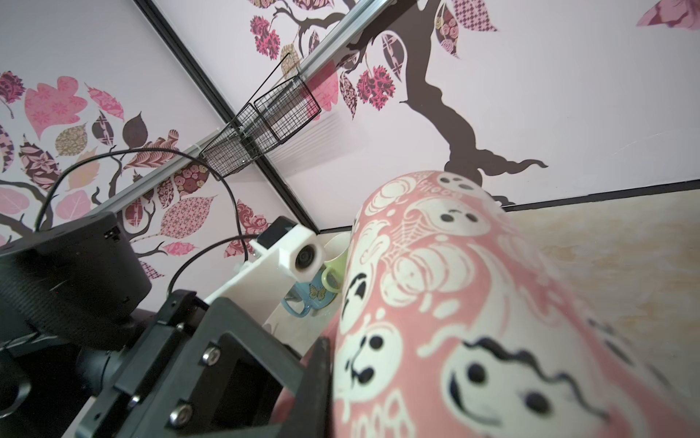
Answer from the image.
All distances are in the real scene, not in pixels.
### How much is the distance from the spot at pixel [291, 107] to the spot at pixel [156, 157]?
The Euclidean distance from the spot at pixel [291, 107] to the spot at pixel [156, 157] measures 0.410m.

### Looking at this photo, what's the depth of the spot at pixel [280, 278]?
Looking through the camera, the spot at pixel [280, 278] is about 0.183m away.

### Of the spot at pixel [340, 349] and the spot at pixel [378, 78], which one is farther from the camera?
Seen from the camera, of the spot at pixel [378, 78] and the spot at pixel [340, 349] the further one is the spot at pixel [378, 78].

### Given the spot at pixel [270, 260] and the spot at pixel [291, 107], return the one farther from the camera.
Depth comparison of the spot at pixel [270, 260] and the spot at pixel [291, 107]: the farther is the spot at pixel [291, 107].

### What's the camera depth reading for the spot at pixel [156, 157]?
The distance from the camera to the spot at pixel [156, 157] comes out to 0.686m.

